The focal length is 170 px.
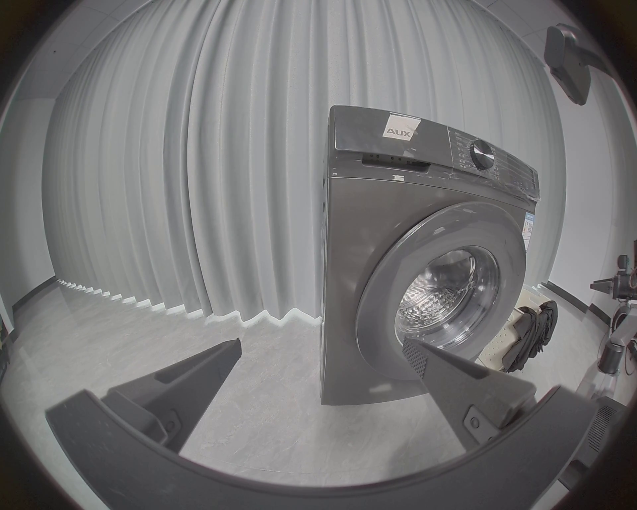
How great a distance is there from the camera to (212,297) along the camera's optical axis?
89.8 cm

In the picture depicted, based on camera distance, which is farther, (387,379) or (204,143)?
(204,143)

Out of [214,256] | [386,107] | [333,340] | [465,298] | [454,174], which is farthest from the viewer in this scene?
[214,256]

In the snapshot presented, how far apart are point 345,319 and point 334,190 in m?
0.262

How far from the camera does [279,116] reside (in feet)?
2.138

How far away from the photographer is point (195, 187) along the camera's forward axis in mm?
692

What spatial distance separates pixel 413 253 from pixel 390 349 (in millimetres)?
245

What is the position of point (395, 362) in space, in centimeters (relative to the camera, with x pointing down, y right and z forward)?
(27.7, 19.9, 37.9)

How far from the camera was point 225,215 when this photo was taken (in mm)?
756

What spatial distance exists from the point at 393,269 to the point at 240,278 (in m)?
0.809

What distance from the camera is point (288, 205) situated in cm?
79.2

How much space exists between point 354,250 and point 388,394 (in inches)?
21.93

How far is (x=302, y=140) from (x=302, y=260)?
570 mm

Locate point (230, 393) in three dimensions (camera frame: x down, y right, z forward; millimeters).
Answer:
(551, -348, 521)

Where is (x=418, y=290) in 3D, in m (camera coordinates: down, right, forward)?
(0.143, 0.398, 0.621)

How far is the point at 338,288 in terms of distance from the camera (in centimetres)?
33.2

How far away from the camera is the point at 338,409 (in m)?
0.494

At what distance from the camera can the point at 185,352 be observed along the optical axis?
664mm

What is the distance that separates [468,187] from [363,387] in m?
0.602

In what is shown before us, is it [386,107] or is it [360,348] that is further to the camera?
[386,107]

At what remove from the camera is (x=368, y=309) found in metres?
0.309

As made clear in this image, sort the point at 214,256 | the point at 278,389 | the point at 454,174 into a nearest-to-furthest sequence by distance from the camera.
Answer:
1. the point at 454,174
2. the point at 278,389
3. the point at 214,256

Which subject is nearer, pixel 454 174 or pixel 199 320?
pixel 454 174
